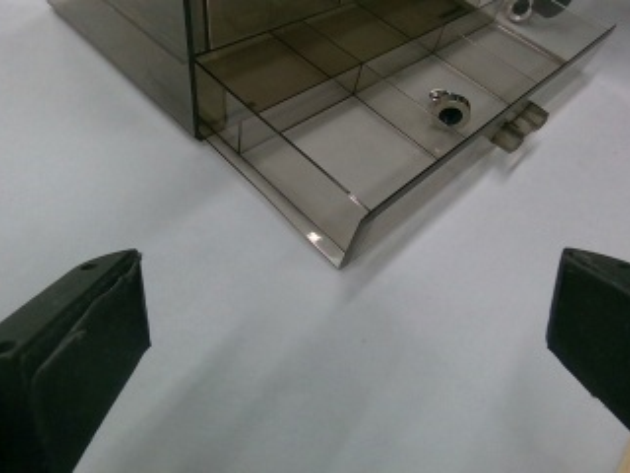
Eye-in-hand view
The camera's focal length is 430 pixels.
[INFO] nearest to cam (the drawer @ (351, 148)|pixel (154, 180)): Pixel (154, 180)
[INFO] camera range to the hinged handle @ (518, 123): 0.196 meters
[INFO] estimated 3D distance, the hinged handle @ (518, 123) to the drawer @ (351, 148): 0.078 meters
